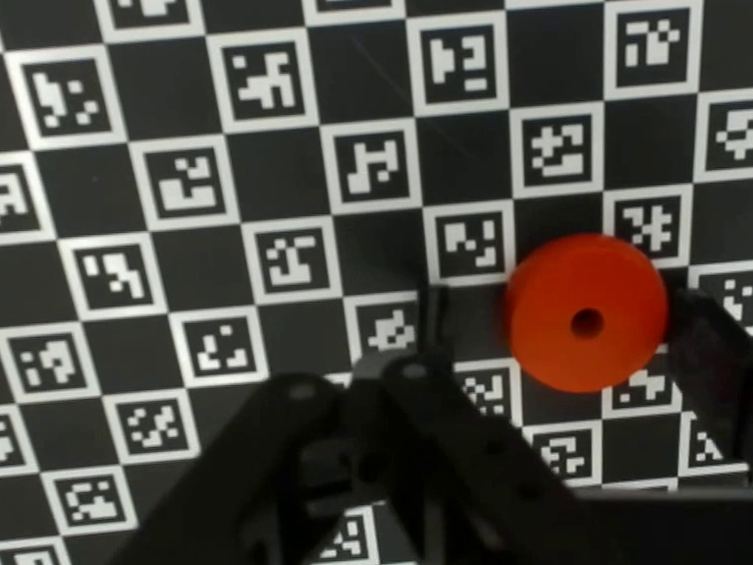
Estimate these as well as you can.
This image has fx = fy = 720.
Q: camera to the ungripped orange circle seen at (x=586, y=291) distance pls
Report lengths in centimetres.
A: It's about 15.6 centimetres away.
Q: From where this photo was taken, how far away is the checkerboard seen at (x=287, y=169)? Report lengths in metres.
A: Its depth is about 0.154 metres.
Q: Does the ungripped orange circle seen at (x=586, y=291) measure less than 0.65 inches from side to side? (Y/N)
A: N
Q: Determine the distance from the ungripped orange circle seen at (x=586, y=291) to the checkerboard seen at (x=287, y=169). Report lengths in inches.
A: ~2.7 inches
